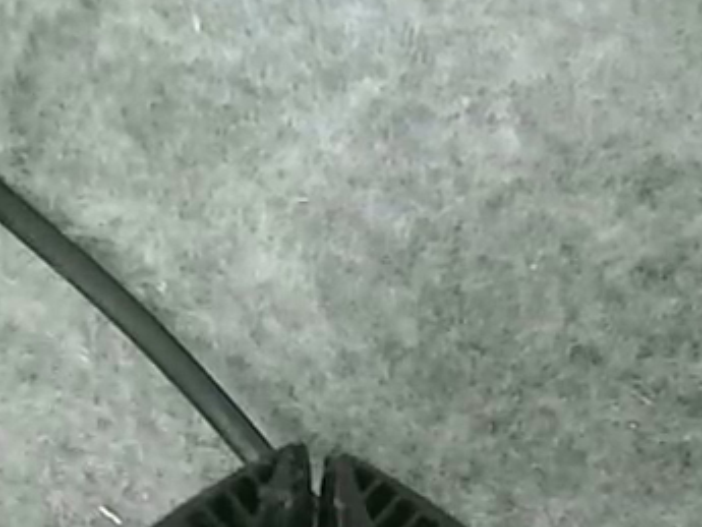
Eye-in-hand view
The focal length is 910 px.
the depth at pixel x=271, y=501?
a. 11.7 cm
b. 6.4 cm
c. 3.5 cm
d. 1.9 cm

a.

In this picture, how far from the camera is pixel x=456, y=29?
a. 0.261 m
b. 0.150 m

b.

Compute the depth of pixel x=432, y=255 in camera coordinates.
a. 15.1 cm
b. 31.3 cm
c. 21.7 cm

a.

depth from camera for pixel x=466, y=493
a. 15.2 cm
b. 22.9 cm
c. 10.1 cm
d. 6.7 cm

a.

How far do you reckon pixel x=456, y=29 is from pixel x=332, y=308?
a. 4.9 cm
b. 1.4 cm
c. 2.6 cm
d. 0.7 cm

a.

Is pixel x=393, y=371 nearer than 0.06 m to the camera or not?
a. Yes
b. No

b.

